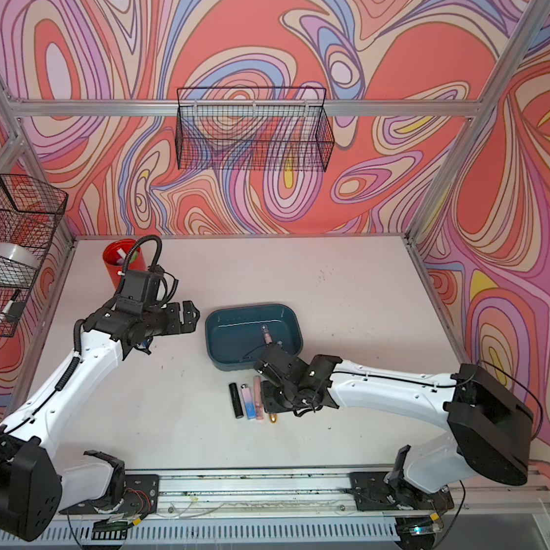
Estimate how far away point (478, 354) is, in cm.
95.8
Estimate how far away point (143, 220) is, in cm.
121.3
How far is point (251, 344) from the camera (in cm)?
96.3
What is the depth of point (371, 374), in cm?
54.8
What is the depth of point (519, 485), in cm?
43.5
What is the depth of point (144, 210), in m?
1.186
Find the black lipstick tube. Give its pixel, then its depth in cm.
(237, 404), 85.8 cm
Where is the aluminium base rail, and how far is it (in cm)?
(365, 501), 71.6 cm
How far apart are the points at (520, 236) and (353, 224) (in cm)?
49.4
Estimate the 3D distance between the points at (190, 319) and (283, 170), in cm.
58.7
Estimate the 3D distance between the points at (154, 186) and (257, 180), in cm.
31.9
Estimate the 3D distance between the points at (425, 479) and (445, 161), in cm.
85.0
